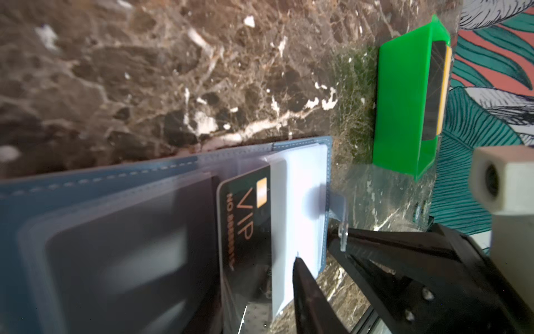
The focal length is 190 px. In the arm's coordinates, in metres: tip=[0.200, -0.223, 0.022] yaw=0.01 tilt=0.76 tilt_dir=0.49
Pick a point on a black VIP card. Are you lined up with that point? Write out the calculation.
Black VIP card: at (245, 220)
Going straight down, the gripper lands at: (259, 268)
Gap right in the picture ≈ -0.008 m
Gap up in the picture ≈ 0.027 m
Picture right, in the arm's axes = (cos(yaw), sin(yaw)) = (cos(0.01), sin(0.01)) = (1.000, 0.010)
Picture up, in the arm's axes = (-sin(yaw), cos(yaw)) = (-0.010, 1.000)
Move = gap right · picture right + gap up · picture up = -0.008 · (1.000, 0.010) + 0.027 · (-0.010, 1.000) = (-0.008, 0.027) m
New position = tip + move = (0.200, -0.223) + (-0.008, 0.027) = (0.192, -0.196) m
Distance to move = √((-0.008)² + 0.027²) = 0.028 m
Lined up (within 0.02 m)? 0.028 ≥ 0.02, so no
